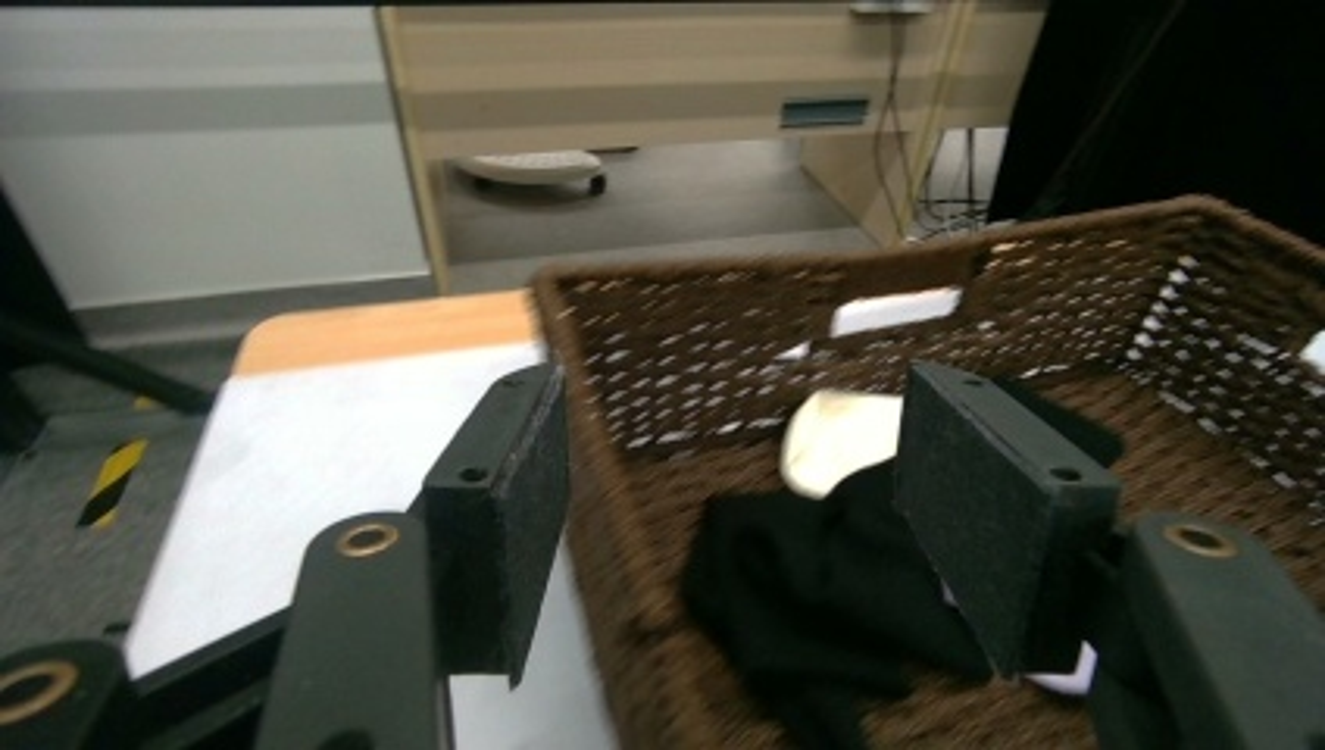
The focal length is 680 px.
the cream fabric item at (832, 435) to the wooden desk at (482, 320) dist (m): 0.266
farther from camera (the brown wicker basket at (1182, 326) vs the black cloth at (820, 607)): brown wicker basket
